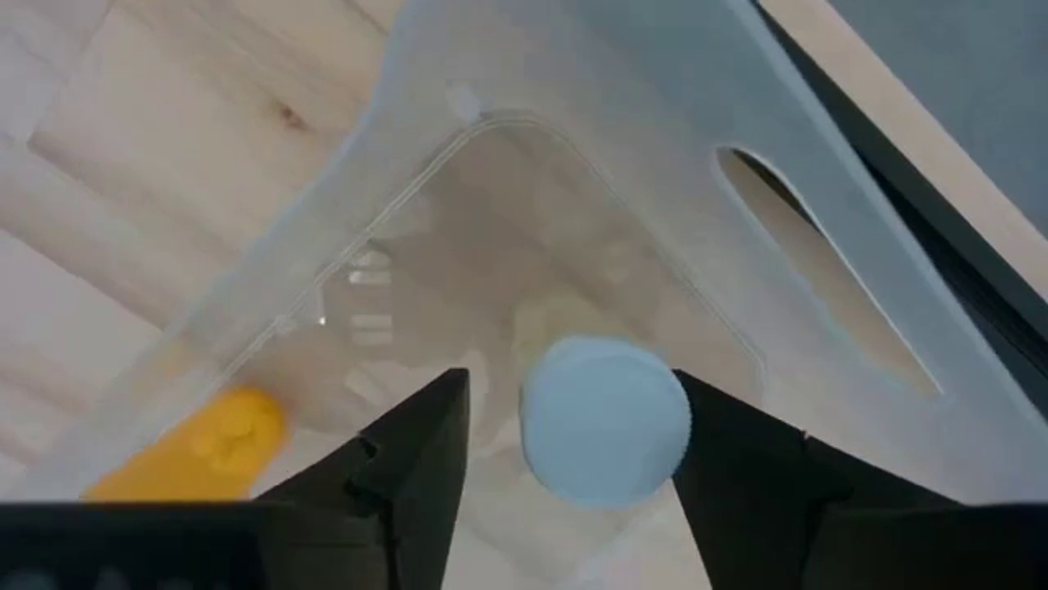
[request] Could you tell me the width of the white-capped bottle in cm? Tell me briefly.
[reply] 2.6 cm
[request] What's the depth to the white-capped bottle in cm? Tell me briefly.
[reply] Roughly 7.9 cm.
